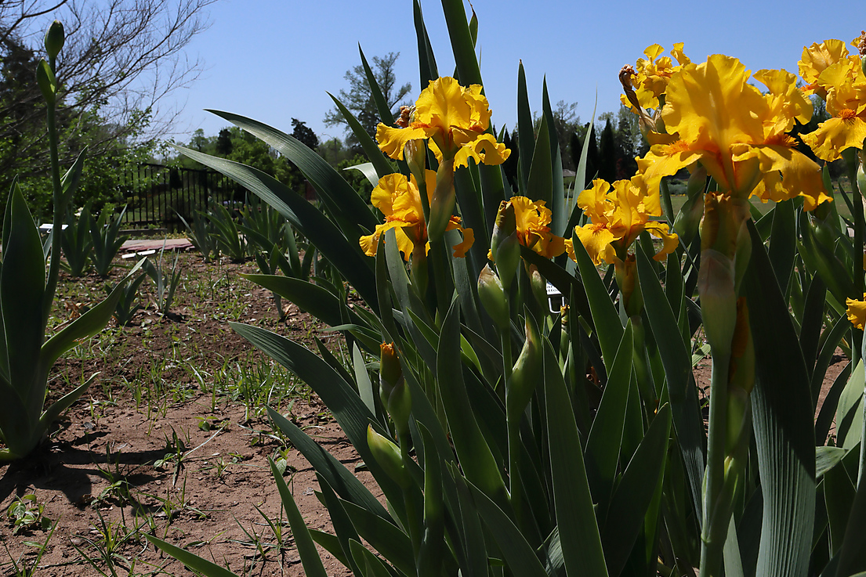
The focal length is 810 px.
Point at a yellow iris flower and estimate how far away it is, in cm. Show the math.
Location: (737, 131)
Edges: (664, 95), (830, 197)
Span in pixels = sqrt((830 - 664)^2 + (197 - 95)^2) = 195 px
True span: about 8.6 cm
Distance from the camera = focal length * true span / span in pixels = 810 * 8.6 / 195 = 35.7 cm
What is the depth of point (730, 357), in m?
0.352
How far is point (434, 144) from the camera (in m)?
0.478
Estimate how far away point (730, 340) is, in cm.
34.6
